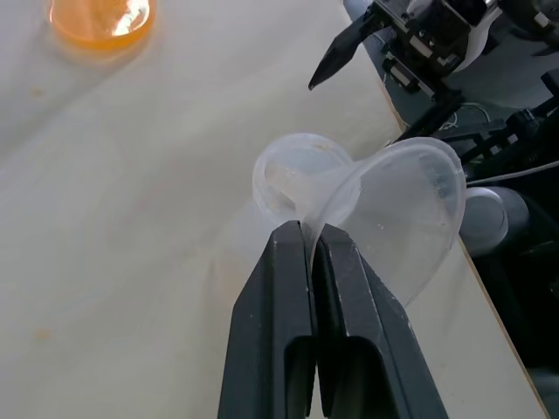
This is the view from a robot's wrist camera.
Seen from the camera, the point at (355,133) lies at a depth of 13.2 inches.
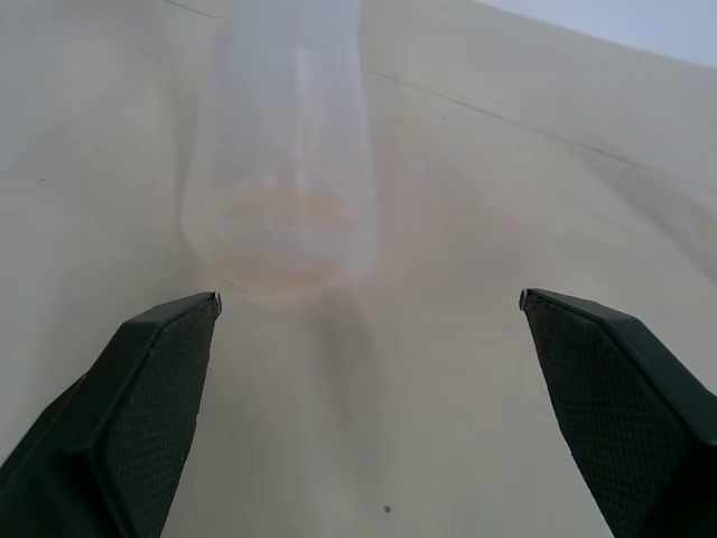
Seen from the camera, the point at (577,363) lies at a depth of 3.1 inches.
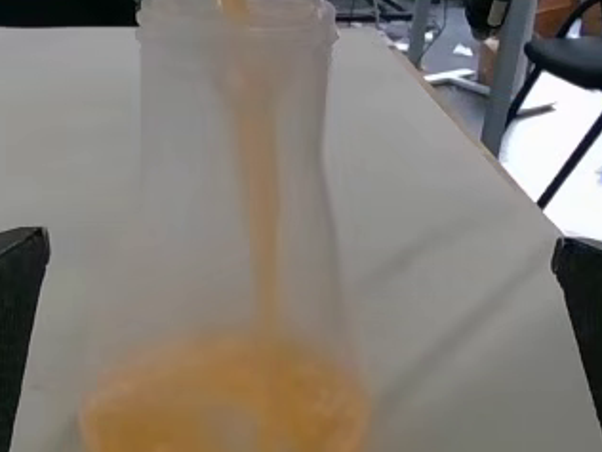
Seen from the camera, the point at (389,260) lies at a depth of 13.7 inches.
